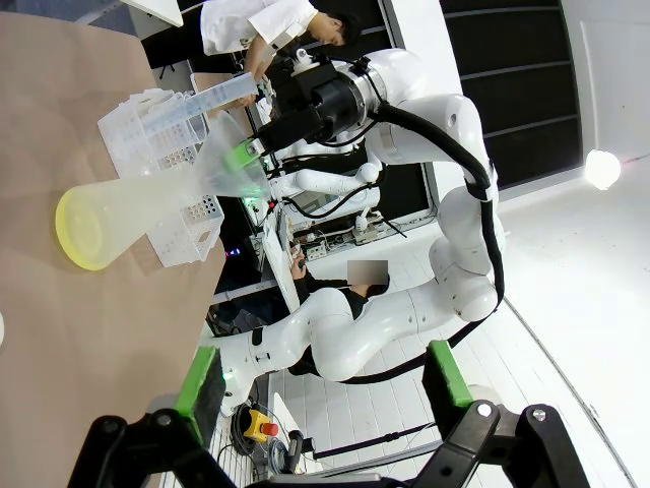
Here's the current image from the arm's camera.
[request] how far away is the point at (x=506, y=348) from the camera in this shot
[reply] 2.460 m.
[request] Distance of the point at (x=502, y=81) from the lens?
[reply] 3.854 m.
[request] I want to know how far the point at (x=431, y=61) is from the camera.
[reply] 3.737 m.
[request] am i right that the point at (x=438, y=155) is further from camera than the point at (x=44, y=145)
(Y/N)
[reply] Y.
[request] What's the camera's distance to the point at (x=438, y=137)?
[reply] 0.428 m.
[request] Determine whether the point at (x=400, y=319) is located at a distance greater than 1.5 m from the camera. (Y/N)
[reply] N.
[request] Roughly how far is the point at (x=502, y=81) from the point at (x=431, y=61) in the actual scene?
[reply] 0.985 m.
